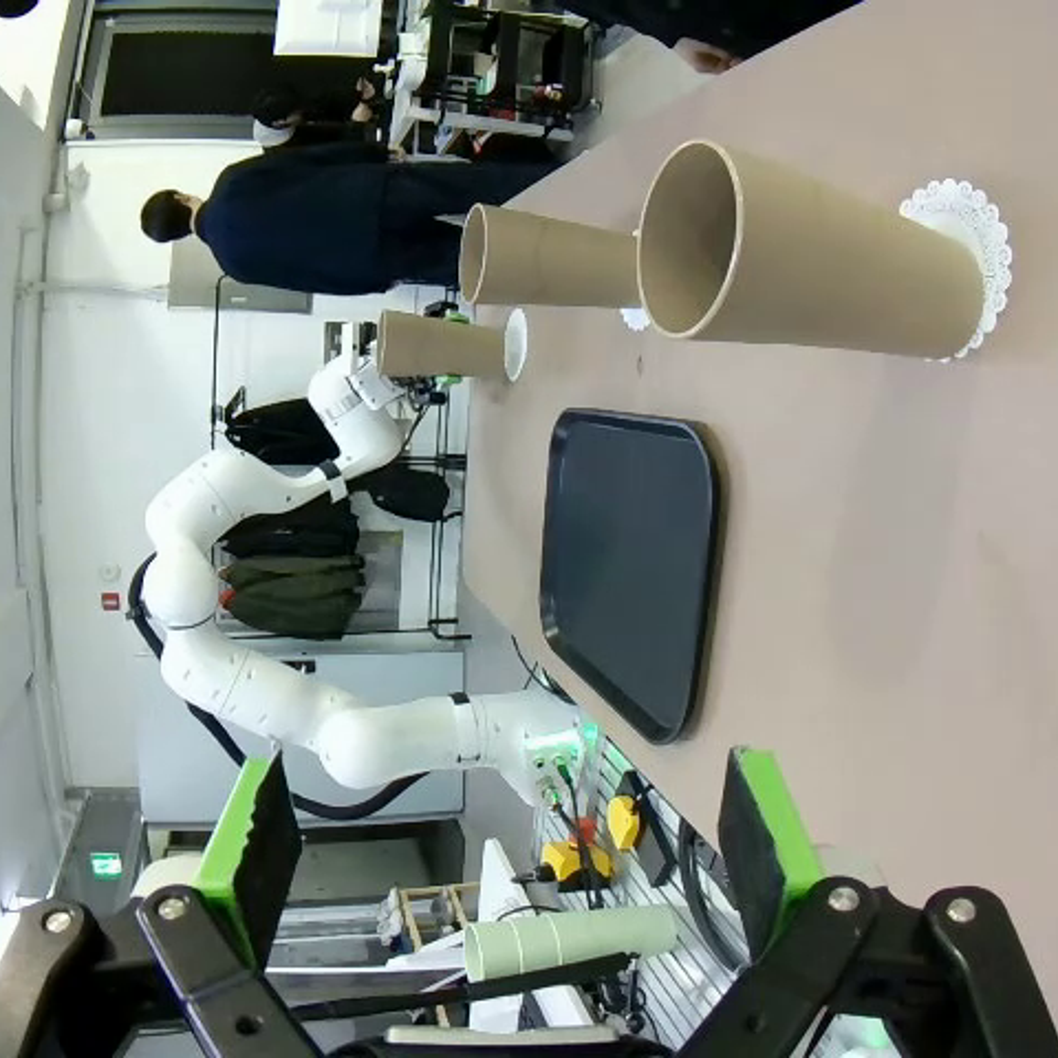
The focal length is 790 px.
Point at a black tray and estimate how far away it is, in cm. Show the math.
Location: (631, 479)
Opposite edges: (620, 713), (637, 418)
Apparent size = sqrt((637 - 620)^2 + (713 - 418)^2) = 295 px
Physical size ≈ 26.7 cm
Depth = focal length * physical size / apparent size = 790 * 26.7 / 295 = 71.5 cm
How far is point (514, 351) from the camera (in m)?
1.040
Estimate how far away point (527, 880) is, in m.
1.183
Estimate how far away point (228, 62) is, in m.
3.668
